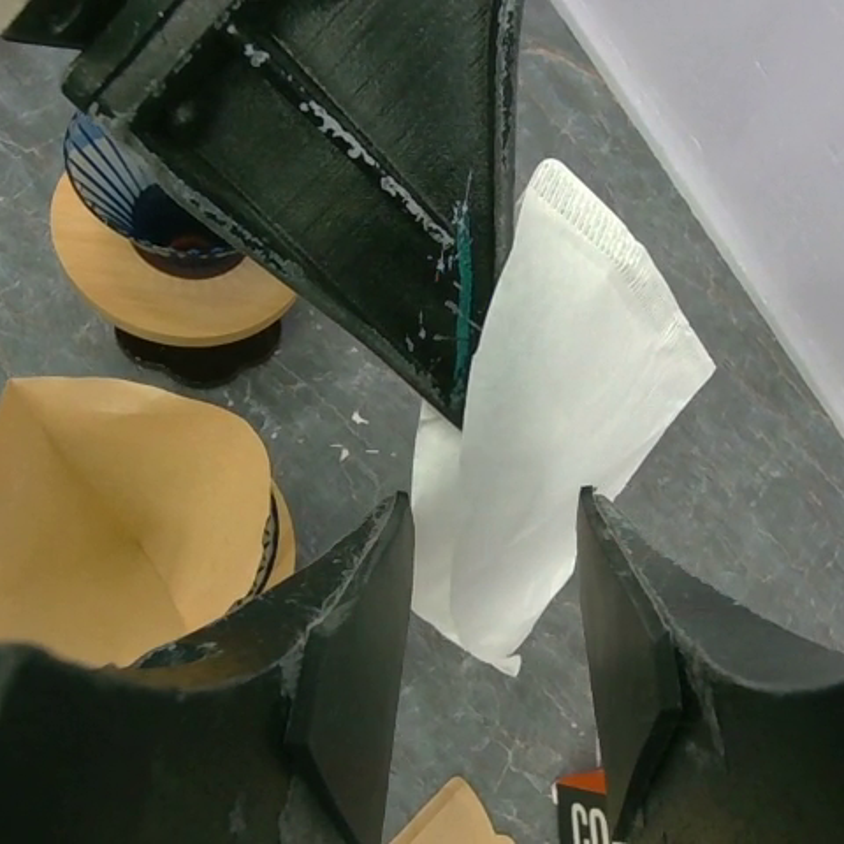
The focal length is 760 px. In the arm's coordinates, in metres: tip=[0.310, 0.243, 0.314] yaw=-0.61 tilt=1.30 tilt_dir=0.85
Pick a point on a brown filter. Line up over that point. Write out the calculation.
Brown filter: at (104, 554)
Where the gripper would land: (478, 521)
Gap right in the image ≈ -0.087 m
Gap up in the image ≈ 0.021 m (as if seen from straight overhead; perspective puts the point's pixel below the landing spot)
Image right, in the arm's axes = (cos(yaw), sin(yaw)) = (cos(-0.61), sin(-0.61)) = (0.820, -0.573)
Image up, in the arm's axes = (-sin(yaw), cos(yaw)) = (0.573, 0.820)
Move = gap right * image right + gap up * image up = -0.087 * (0.820, -0.573) + 0.021 * (0.573, 0.820) = (-0.059, 0.067) m
Target = tip + move = (0.310, 0.243) + (-0.059, 0.067) = (0.251, 0.310) m
Distance to move = sqrt((-0.059)^2 + 0.067^2) = 0.089 m
Lined up already (within 0.02 m)? 0.089 >= 0.02, so no
